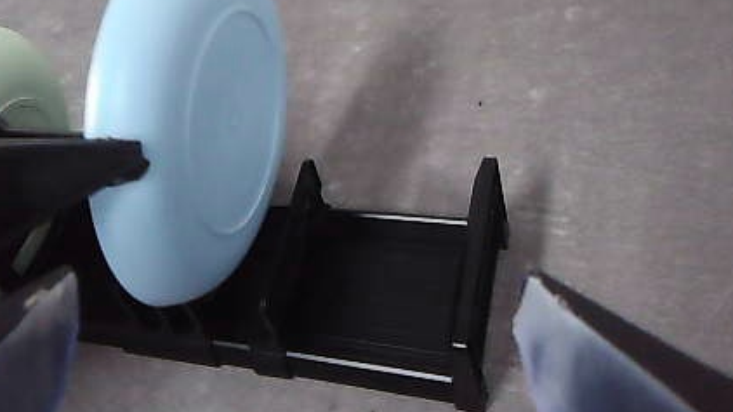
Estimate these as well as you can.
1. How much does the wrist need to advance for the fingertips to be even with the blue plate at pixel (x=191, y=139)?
23.8 cm
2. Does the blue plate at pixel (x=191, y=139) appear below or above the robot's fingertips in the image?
Above
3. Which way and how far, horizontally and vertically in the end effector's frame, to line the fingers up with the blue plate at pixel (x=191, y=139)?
Left by 5.2 cm / down by 6.6 cm
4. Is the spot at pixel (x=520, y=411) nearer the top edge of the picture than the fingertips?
No
